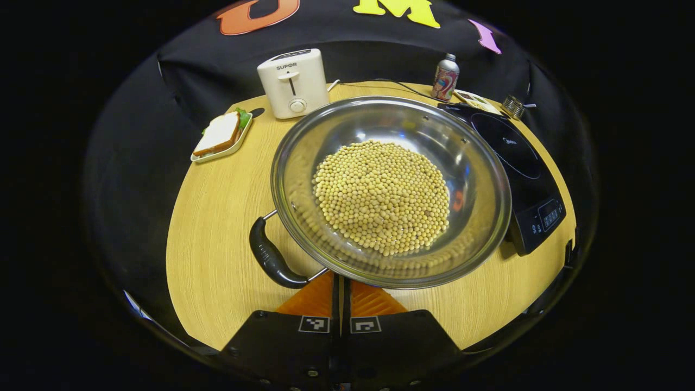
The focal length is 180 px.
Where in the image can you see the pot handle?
(270, 256)

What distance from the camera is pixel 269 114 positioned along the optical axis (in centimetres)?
34.5

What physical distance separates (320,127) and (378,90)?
325 millimetres

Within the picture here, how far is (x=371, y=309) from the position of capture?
0.272 ft

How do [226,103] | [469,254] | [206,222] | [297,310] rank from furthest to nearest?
1. [226,103]
2. [206,222]
3. [469,254]
4. [297,310]

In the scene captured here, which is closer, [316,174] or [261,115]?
[316,174]

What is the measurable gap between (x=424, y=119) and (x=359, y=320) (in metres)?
0.276

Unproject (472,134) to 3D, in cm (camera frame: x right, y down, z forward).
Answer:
(17.6, -10.0, 18.0)

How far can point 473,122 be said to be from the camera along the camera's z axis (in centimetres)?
23.6

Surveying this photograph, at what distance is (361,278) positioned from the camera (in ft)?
0.347

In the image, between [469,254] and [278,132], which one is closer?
[469,254]

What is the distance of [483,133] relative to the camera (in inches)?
8.95

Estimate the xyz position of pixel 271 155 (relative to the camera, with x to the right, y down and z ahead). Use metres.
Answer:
(-0.128, -0.084, 0.273)

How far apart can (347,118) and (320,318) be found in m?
0.254

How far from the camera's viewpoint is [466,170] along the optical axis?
19.8 cm

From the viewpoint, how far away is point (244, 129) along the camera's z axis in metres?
0.306

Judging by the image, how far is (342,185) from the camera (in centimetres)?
21.5

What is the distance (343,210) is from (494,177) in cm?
19.8
